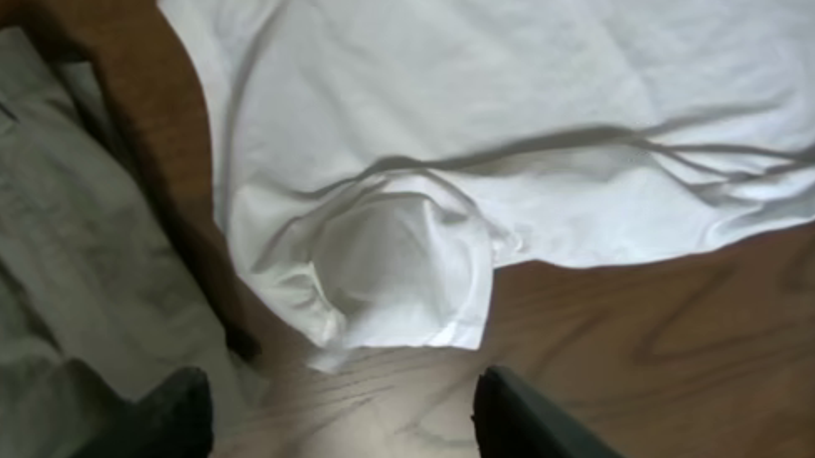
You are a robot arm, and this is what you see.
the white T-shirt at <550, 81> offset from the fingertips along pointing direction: 13.2 in
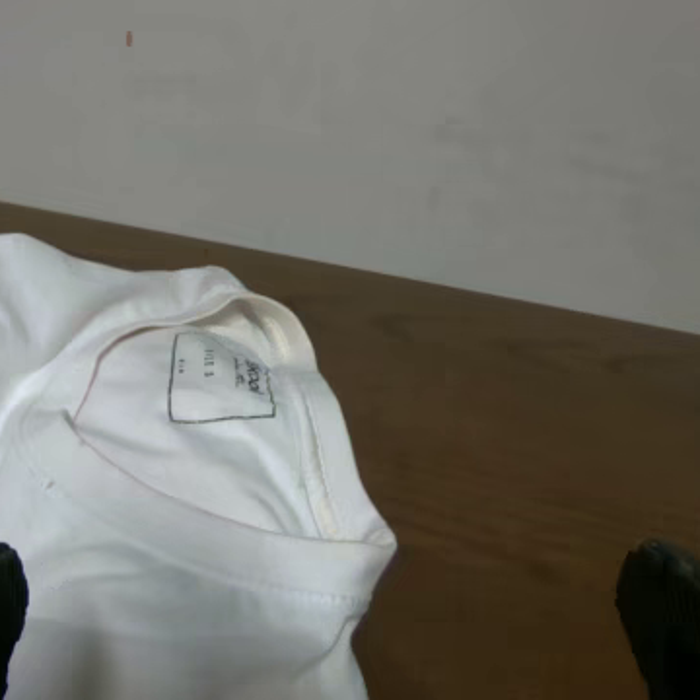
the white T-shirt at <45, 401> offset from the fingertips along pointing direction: 5.2 in
